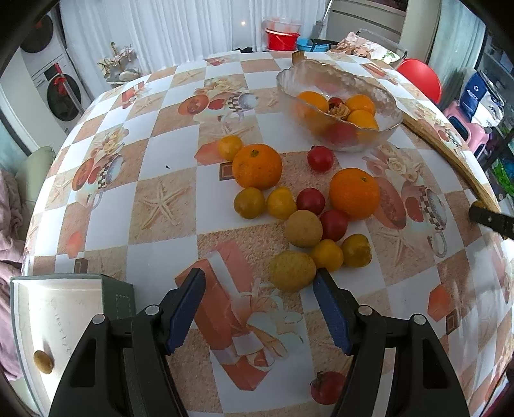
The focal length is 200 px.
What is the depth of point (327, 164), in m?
0.148
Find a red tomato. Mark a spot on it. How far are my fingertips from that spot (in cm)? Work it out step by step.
Where the fingertips would meet: at (258, 270), depth ≈ 13.1 cm
Red tomato: at (311, 200), depth ≈ 12.9 cm
Ahead = object depth - fingertip depth = 12.9 - 13.1 = -0.2 cm
Right of the fingertips ≈ 3.5 cm
Down from the fingertips ≈ -4.7 cm
Distance = sqrt(ahead^2 + right^2 + down^2) = sqrt((-0.2)^2 + 3.5^2 + (-4.7)^2) = 5.9 cm
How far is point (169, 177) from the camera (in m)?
0.163
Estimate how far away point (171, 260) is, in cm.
13.0
